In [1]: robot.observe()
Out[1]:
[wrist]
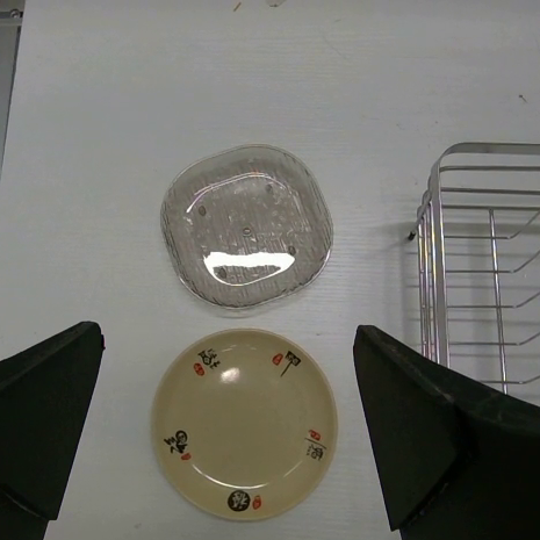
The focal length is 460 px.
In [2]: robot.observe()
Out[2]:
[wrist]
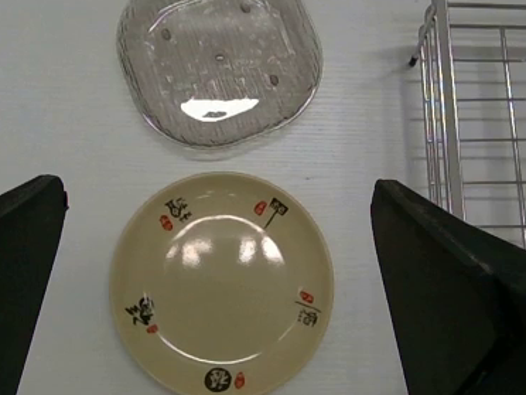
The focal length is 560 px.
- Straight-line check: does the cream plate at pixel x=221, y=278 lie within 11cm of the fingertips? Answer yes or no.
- No.
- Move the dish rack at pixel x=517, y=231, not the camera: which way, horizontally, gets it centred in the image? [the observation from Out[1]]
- Left.
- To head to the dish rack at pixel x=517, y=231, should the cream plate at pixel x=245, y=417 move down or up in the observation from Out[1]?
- Up.
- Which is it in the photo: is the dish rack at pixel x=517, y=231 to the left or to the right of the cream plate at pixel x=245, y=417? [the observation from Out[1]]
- Right.
